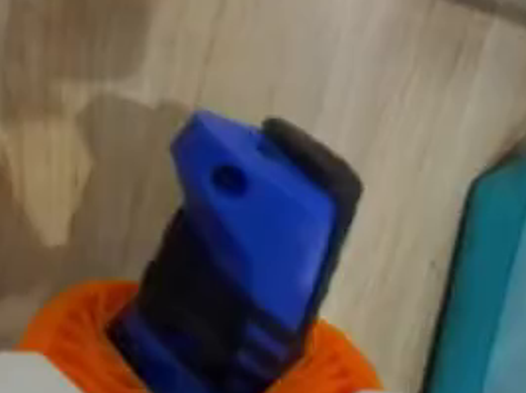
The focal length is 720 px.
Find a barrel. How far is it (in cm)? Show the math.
Position in the image: (230, 249)
Opposite edges: (140, 282), (306, 342)
Span in the image = √((306 − 140)² + (342 − 282)²) = 177 px
Physical span ≈ 4.1 cm
Depth = focal length × physical span / span in the image = 720 × 4.1 / 177 = 16.7 cm
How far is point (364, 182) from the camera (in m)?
0.276
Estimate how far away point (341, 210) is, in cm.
16.2
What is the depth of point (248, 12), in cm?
22.6
